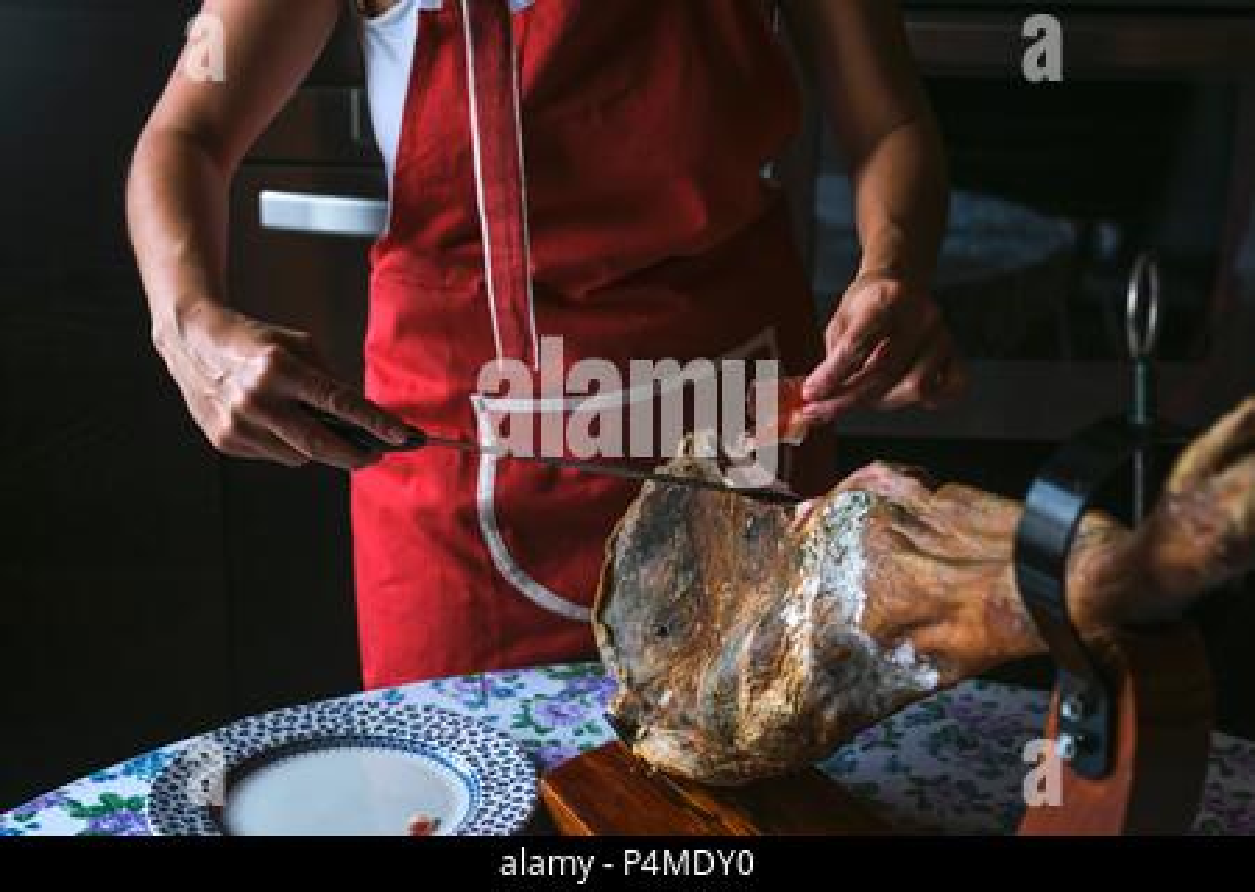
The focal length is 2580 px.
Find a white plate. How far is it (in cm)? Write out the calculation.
Pixel: (347, 776)
Edge pixels: (154, 784), (534, 770)
Apparent span = √((534 - 154)² + (784 - 770)²) = 380 px
Real span ≈ 23.7 cm
Depth = focal length · real span / apparent span = 2580 · 23.7 / 380 = 160.9 cm
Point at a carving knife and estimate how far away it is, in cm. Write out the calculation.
Pixel: (545, 461)
Edge pixels: (310, 411), (801, 500)
Apparent span = √((801 - 310)² + (500 - 411)²) = 499 px
Real span ≈ 31.7 cm
Depth = focal length · real span / apparent span = 2580 · 31.7 / 499 = 163.9 cm
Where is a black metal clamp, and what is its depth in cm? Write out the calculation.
Pixel: (1061, 536)
Edge pixels: (1061, 754), (1139, 257)
Apparent span = √((1139 - 1061)² + (754 - 257)²) = 503 px
Real span ≈ 25.4 cm
Depth = focal length · real span / apparent span = 2580 · 25.4 / 503 = 130.3 cm
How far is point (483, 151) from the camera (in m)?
1.892
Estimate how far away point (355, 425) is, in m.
1.618
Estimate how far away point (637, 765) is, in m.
1.625
